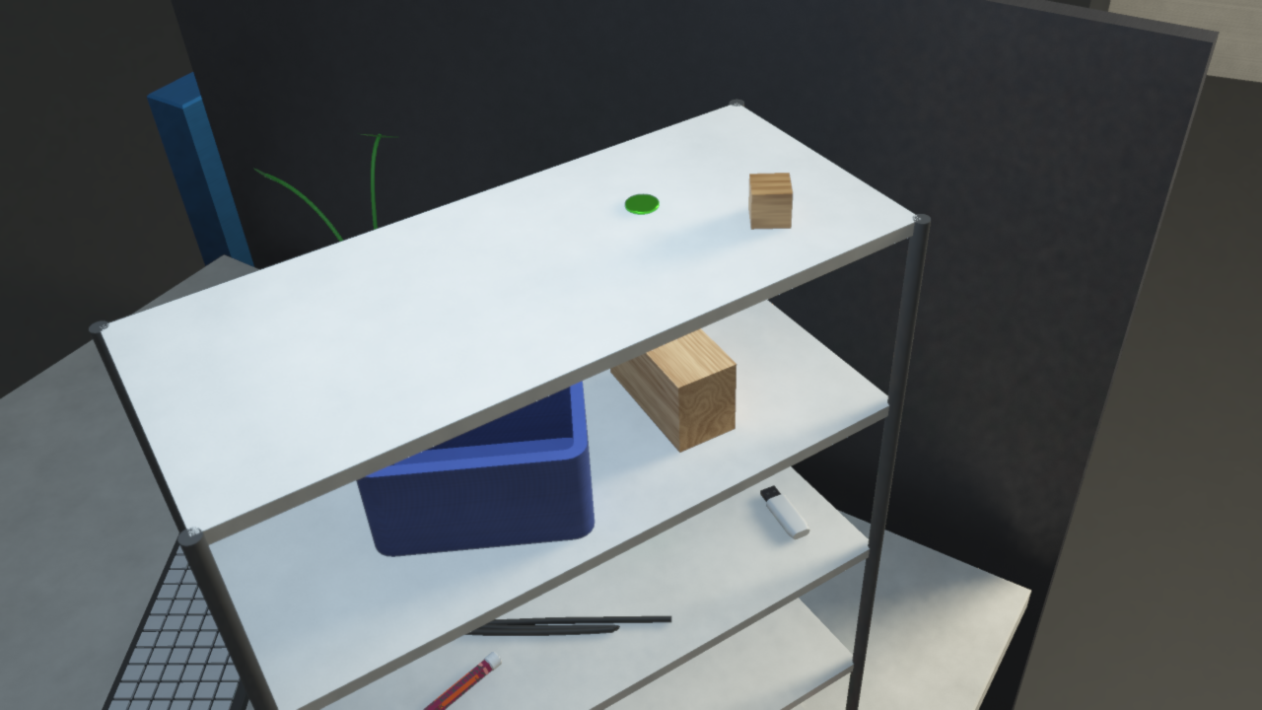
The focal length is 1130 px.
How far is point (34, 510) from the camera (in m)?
1.249
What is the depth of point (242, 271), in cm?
158.9
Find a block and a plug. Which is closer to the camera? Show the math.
Block: at (770, 200), depth ≈ 60.9 cm
Plug: at (785, 513), depth ≈ 81.2 cm
Comparison: 60.9 < 81.2
Closer: block
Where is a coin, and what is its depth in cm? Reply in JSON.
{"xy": [642, 204], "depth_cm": 64.2}
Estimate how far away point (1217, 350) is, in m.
2.388
